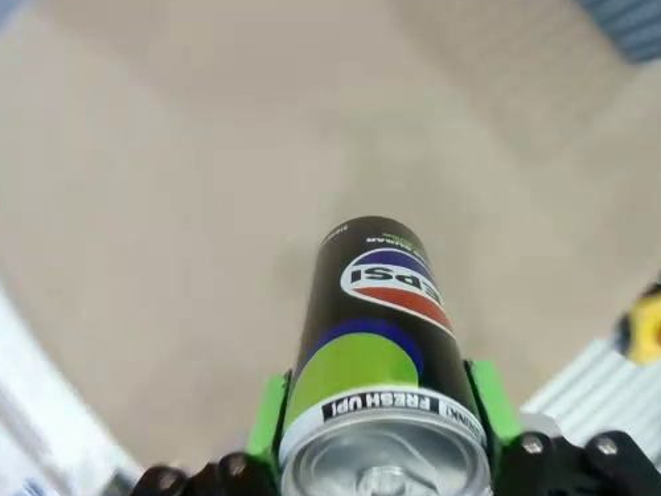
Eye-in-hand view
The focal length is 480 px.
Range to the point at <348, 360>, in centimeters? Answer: It's 12.0 cm away.
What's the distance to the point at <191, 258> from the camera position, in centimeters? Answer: It's 37.7 cm away.
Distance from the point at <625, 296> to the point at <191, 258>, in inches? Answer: Best guess: 15.0 in.
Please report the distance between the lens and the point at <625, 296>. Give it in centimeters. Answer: 37.4 cm from the camera.
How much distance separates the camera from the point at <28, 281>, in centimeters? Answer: That's 38.1 cm.
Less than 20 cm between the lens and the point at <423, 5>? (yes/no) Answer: No.
